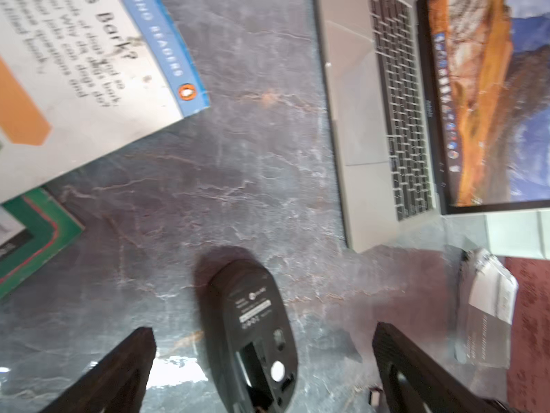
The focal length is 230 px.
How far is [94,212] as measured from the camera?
4.78 inches

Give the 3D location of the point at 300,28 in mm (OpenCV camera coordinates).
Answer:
(24, -159, 221)

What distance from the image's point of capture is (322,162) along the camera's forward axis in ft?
0.751

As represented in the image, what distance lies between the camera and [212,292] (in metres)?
0.141

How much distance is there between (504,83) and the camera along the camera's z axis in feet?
1.016

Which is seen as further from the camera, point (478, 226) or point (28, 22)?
point (478, 226)

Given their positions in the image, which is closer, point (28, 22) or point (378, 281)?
point (28, 22)

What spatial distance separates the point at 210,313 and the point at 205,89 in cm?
14.1

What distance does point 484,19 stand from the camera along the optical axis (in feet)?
1.026

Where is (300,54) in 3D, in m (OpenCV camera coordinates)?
(0.024, -0.135, 0.220)

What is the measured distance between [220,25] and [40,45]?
0.113m

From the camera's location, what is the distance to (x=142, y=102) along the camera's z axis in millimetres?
130

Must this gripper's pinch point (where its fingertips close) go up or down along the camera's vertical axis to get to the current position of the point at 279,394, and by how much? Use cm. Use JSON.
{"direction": "down", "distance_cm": 6.2}

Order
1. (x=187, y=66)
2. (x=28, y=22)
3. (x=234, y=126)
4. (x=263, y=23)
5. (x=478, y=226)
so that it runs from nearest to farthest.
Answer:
1. (x=28, y=22)
2. (x=187, y=66)
3. (x=234, y=126)
4. (x=263, y=23)
5. (x=478, y=226)

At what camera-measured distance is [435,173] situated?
1.171ft

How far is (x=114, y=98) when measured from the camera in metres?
0.121

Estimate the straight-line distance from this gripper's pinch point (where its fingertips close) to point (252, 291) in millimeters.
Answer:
53

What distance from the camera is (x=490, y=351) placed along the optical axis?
455 millimetres

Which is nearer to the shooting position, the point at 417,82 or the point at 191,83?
the point at 191,83

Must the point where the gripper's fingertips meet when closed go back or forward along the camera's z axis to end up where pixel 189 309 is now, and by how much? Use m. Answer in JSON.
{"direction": "forward", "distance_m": 0.053}

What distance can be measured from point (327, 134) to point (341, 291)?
14.8 cm

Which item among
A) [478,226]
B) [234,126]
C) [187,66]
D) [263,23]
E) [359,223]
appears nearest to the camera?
[187,66]

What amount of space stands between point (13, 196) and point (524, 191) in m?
0.485

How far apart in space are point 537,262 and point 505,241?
0.615ft

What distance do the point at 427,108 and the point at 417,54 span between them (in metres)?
0.075

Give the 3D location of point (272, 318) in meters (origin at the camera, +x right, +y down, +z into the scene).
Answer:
(-0.002, 0.069, 0.153)

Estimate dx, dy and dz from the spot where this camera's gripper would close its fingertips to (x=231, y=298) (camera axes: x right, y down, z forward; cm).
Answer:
(-2.2, 0.1, 4.2)
